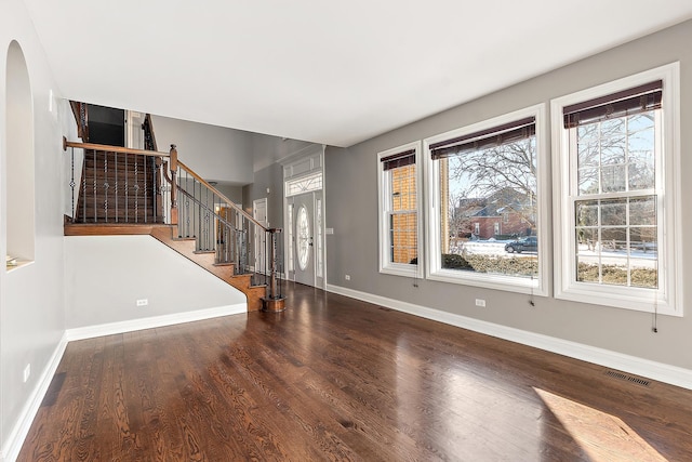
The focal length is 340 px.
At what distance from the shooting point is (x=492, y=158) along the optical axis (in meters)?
3.97

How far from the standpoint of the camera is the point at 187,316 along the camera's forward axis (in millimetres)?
4664

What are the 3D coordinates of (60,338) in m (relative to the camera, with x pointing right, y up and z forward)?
(-2.91, -1.09, 3.46)

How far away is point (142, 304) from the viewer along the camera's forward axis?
4.36 metres

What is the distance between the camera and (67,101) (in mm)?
4102

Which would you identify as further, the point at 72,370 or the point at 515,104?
the point at 515,104

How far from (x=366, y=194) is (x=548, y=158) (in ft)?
9.42

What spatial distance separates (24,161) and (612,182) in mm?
4607

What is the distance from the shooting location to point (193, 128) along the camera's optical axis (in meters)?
8.52

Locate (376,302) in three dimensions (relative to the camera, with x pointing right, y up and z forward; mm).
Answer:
(495, -1147, 5477)

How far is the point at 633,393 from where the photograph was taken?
2.47 metres

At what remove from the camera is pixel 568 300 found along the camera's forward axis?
3207 millimetres

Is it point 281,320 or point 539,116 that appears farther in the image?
point 281,320

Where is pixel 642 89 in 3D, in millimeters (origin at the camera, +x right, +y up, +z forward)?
(2408, 1149, 2766)

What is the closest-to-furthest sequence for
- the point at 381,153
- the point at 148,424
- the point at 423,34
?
the point at 148,424 → the point at 423,34 → the point at 381,153

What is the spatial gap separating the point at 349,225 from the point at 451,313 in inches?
97.1

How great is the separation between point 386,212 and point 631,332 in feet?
10.7

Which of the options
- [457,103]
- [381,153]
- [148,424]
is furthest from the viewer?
[381,153]

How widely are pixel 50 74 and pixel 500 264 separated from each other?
15.9ft

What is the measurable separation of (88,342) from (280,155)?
215 inches

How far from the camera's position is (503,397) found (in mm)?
2420

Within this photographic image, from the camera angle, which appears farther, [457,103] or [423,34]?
[457,103]

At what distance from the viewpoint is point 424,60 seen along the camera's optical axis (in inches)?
119
